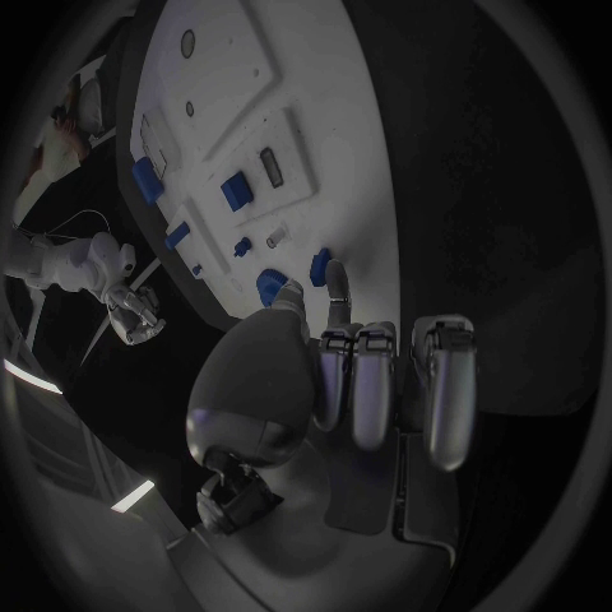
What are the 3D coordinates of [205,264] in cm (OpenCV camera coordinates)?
(-17.9, -5.9, 26.9)

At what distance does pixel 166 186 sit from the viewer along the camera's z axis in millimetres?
201

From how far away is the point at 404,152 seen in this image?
0.078m

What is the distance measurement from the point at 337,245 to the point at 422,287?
78 millimetres

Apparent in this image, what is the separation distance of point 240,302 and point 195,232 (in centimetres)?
14.4

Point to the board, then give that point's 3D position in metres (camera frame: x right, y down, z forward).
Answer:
(319, 114), at (0.006, -0.093, 0.080)

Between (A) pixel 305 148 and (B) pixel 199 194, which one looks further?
(B) pixel 199 194

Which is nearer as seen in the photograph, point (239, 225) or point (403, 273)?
point (403, 273)

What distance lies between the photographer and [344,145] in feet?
0.288

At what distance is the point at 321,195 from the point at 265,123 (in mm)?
58

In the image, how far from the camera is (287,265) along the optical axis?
191 mm

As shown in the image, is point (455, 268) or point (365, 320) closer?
point (455, 268)

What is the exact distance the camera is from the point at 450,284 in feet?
0.366

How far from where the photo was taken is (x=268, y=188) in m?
0.124

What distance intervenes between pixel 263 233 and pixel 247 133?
85mm

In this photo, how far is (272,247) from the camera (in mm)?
156

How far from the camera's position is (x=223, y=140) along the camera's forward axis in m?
0.116

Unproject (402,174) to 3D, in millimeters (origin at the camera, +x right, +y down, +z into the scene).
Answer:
(58, -66, 87)
